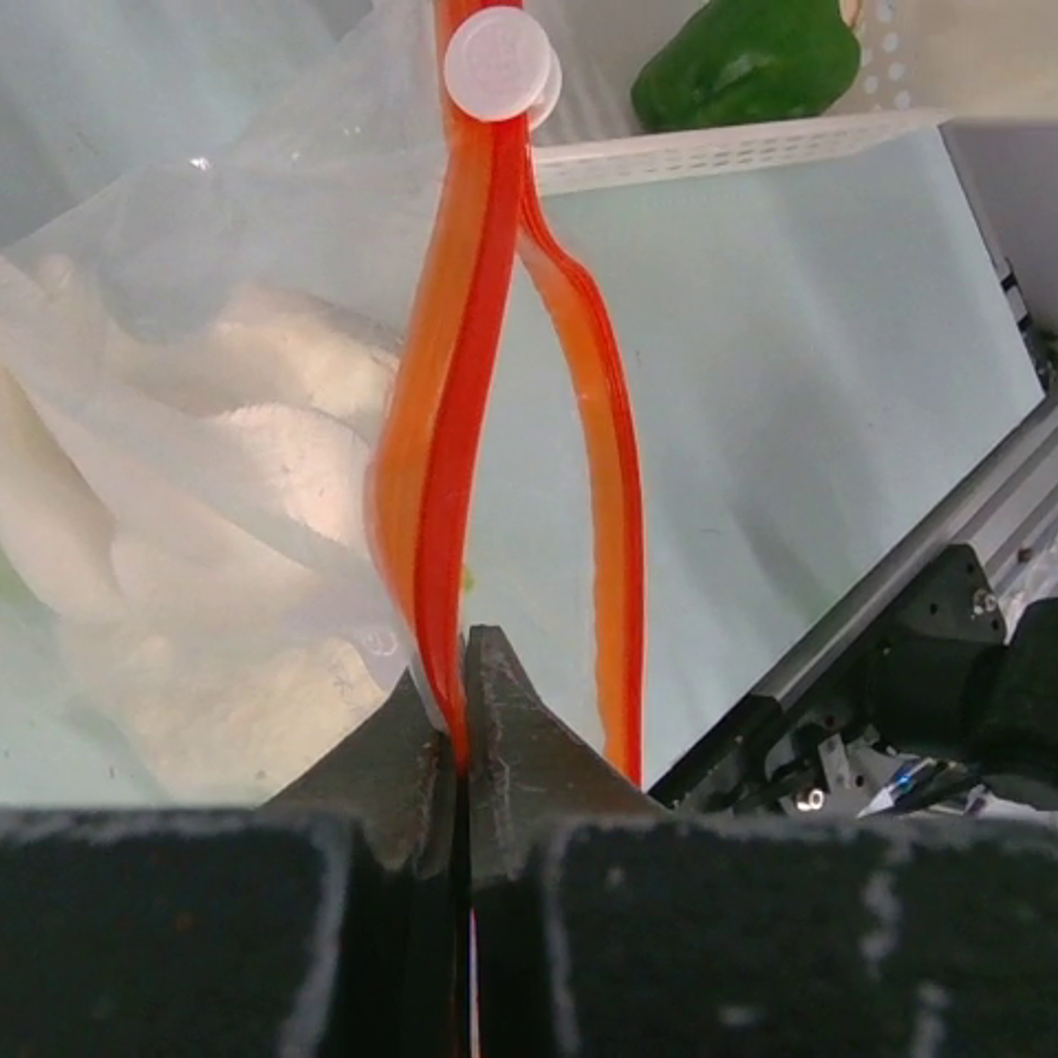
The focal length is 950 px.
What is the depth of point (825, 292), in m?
0.509
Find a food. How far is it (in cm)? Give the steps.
Location: (761, 60)
Endpoints: (642, 70), (859, 50)
Apparent span = sqrt((859 - 642)^2 + (70 - 50)^2) = 218 px
Real span ≈ 9.4 cm
Depth = focal length * real span / apparent span = 950 * 9.4 / 218 = 41.0 cm
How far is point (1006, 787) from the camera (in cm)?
42.4
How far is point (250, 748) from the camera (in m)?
0.349
